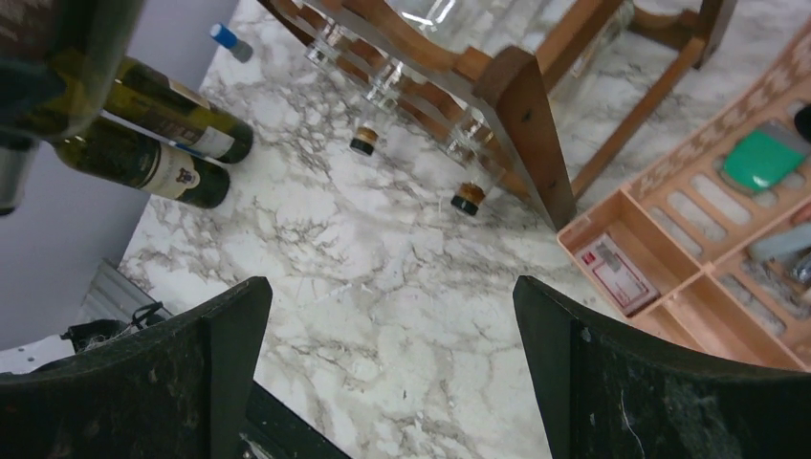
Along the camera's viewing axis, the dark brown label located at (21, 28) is 18.3 centimetres out.
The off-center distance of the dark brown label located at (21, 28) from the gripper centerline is 16.6 centimetres left.
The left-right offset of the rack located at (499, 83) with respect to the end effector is 4.6 centimetres right.
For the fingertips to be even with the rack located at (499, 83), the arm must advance 8.6 centimetres.
